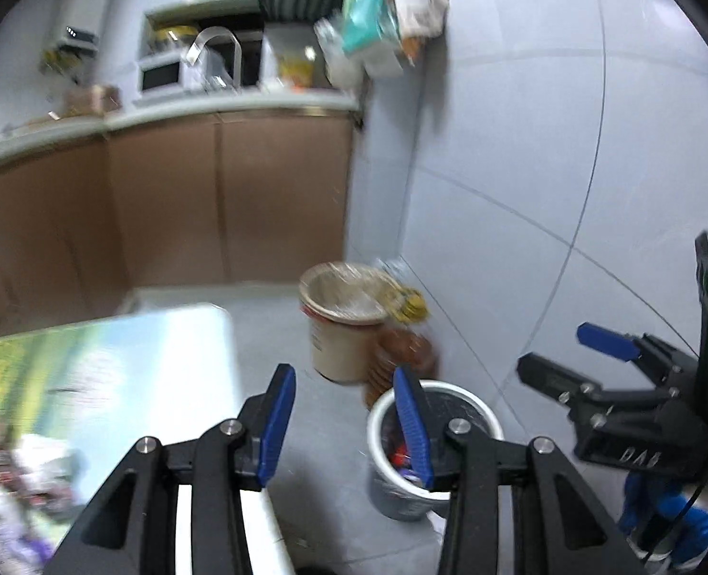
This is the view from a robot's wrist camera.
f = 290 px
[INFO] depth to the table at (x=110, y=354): 259 mm
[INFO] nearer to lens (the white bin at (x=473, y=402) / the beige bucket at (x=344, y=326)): The white bin
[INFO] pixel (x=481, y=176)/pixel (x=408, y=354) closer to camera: Pixel (x=481, y=176)
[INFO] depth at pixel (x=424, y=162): 746 mm
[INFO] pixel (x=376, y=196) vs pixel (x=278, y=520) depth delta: 407 mm
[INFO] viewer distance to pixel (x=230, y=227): 968 mm
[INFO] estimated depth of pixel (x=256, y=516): 158 mm
